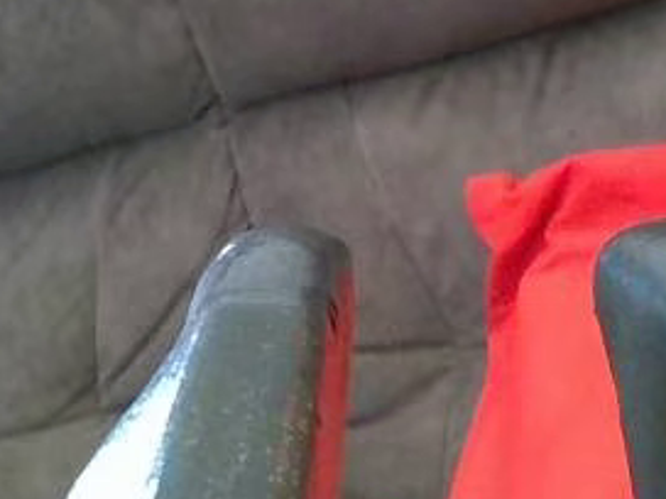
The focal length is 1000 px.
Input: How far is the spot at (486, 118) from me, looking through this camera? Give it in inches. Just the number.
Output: 24.5
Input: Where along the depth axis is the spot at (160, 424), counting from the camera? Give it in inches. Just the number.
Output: 2.6
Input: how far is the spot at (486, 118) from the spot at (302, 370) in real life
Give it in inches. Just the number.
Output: 22.4
